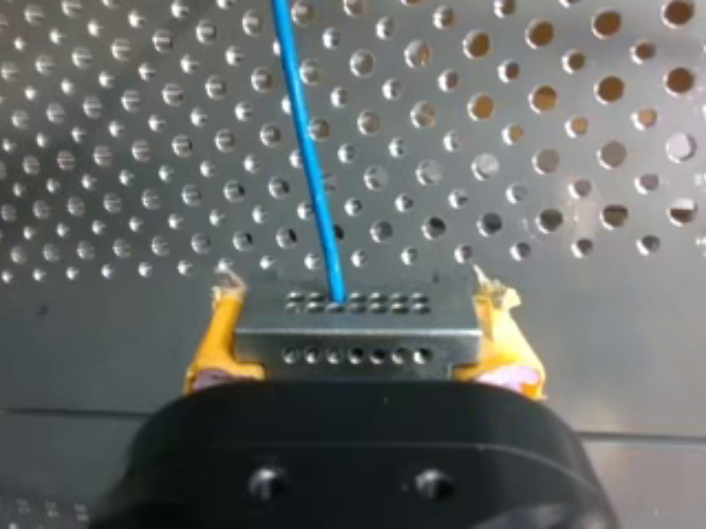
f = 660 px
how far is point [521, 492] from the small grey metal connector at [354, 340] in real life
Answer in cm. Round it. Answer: 5 centimeters
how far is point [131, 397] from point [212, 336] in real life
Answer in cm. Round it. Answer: 21 centimeters
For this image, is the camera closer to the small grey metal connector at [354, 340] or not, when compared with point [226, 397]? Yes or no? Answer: no
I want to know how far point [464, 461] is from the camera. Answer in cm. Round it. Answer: 8 centimeters
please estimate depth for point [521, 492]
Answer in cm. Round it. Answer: 7 centimeters
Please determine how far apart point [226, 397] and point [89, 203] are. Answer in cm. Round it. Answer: 23 centimeters
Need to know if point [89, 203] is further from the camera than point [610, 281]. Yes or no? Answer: yes
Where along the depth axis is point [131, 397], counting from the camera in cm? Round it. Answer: 31 centimeters
